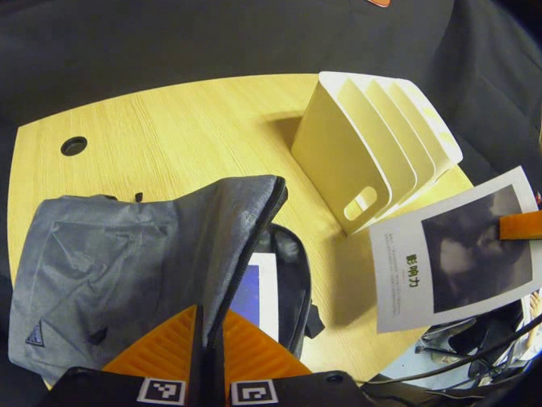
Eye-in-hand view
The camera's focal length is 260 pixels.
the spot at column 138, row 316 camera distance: 0.256 metres
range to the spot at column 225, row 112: 0.540 metres
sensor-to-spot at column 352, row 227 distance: 0.438 metres
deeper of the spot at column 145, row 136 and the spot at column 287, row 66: the spot at column 287, row 66
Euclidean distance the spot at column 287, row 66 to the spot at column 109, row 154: 0.585 metres
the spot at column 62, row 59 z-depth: 0.296 metres
